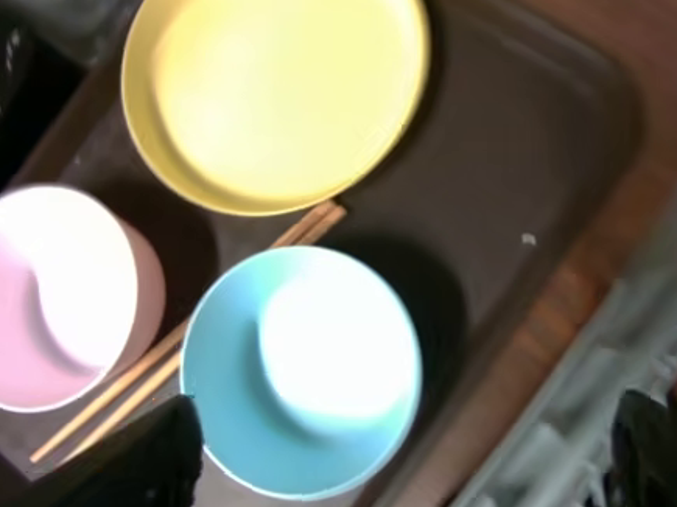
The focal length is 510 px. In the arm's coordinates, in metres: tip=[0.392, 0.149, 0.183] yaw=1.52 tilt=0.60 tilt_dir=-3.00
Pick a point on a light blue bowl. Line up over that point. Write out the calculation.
Light blue bowl: at (299, 462)
Where the gripper would land: (441, 370)
Offset right in the image ≈ -0.073 m
Offset up in the image ≈ -0.048 m
Image right, in the arm's axes = (cos(yaw), sin(yaw)) = (cos(1.52), sin(1.52)) = (0.051, 0.999)
Image up, in the arm's axes = (-sin(yaw), cos(yaw)) = (-0.999, 0.051)
Move = offset right · image right + offset up · image up = -0.073 · (0.051, 0.999) + (-0.048) · (-0.999, 0.051) = (0.044, -0.075) m
Goal = tip + move = (0.392, 0.149) + (0.044, -0.075) = (0.436, 0.074) m
Distance to move = √(0.044² + (-0.075)²) = 0.087 m
Already lined up (within 0.02 m)? 0.087 ≥ 0.02, so no
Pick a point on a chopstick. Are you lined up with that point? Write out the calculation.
Chopstick: at (316, 223)
Where the gripper would land: (441, 370)
Offset right in the image ≈ -0.072 m
Offset up in the image ≈ 0.082 m
Image right, in the arm's axes = (cos(yaw), sin(yaw)) = (cos(1.52), sin(1.52)) = (0.051, 0.999)
Image up, in the arm's axes = (-sin(yaw), cos(yaw)) = (-0.999, 0.051)
Move = offset right · image right + offset up · image up = -0.072 · (0.051, 0.999) + 0.082 · (-0.999, 0.051) = (-0.086, -0.068) m
Goal = tip + move = (0.392, 0.149) + (-0.086, -0.068) = (0.306, 0.081) m
Distance to move = √((-0.086)² + (-0.068)²) = 0.110 m
Lined up (within 0.02 m)? 0.110 ≥ 0.02, so no
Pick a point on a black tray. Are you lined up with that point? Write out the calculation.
Black tray: at (480, 199)
Where the gripper would land: (441, 370)
Offset right in the image ≈ 0.022 m
Offset up in the image ≈ 0.095 m
Image right, in the arm's axes = (cos(yaw), sin(yaw)) = (cos(1.52), sin(1.52)) = (0.051, 0.999)
Image up, in the arm's axes = (-sin(yaw), cos(yaw)) = (-0.999, 0.051)
Move = offset right · image right + offset up · image up = 0.022 · (0.051, 0.999) + 0.095 · (-0.999, 0.051) = (-0.094, 0.027) m
Goal = tip + move = (0.392, 0.149) + (-0.094, 0.027) = (0.298, 0.176) m
Distance to move = √((-0.094)² + 0.027²) = 0.098 m
Lined up (within 0.02 m)? 0.098 ≥ 0.02, so no
